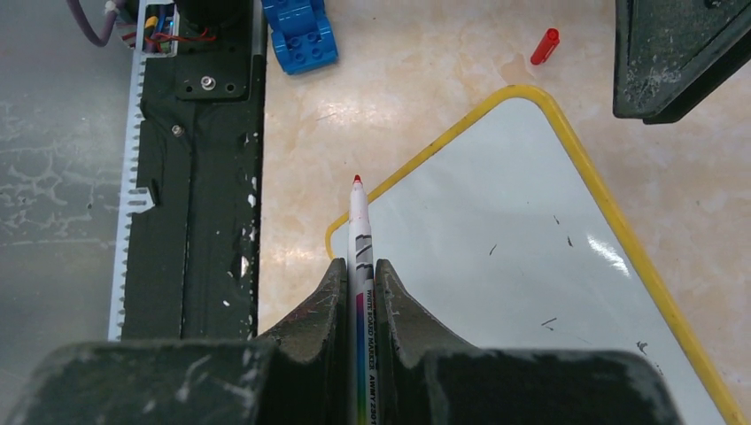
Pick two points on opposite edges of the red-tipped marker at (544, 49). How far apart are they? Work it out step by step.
True size ≈ 3.7 cm
Opposite edges: (535, 65), (557, 30)
Size in the image = √((557 − 535)² + (65 − 30)²) = 41 px
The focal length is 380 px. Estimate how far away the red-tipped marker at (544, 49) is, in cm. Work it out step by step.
Depth = focal length × true size / size in the image = 380 × 3.7 / 41 = 34.3 cm
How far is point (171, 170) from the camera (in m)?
0.36
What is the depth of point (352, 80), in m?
0.37
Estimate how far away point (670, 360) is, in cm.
15.5
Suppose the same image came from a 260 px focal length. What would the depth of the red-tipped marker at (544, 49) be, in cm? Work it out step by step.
Depth = focal length × true size / size in the image = 260 × 3.7 / 41 = 23.5 cm
